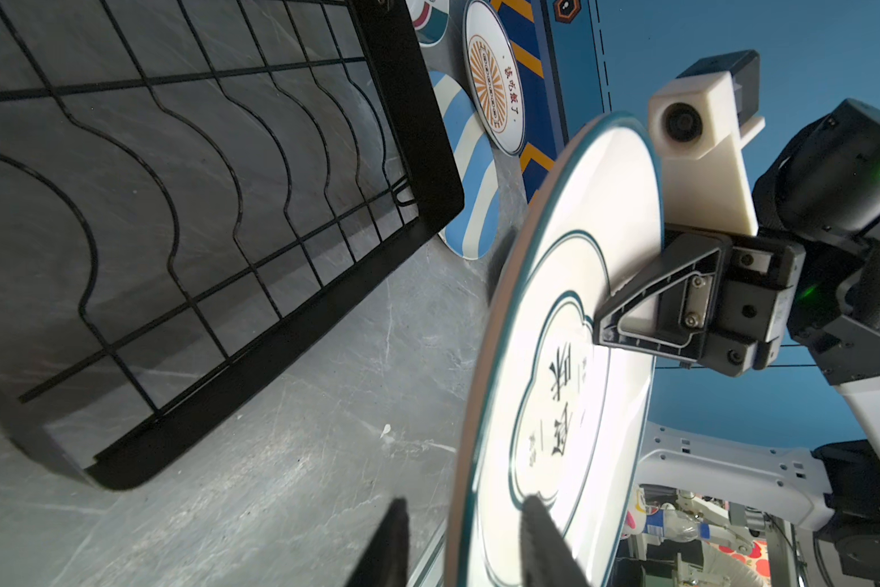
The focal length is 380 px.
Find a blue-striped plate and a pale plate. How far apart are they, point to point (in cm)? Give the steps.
Blue-striped plate: pixel (467, 233), depth ≈ 47.2 cm
Pale plate: pixel (558, 394), depth ≈ 15.4 cm
Offset across the image ≈ 12.0 cm
Depth offset = 47.2 − 15.4 = 31.8 cm
Total distance = √(offset across the image² + depth offset²) = √(12.0² + 31.8²) = 34.0 cm
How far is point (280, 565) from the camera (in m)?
0.236
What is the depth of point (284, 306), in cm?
24.9
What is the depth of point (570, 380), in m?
0.165
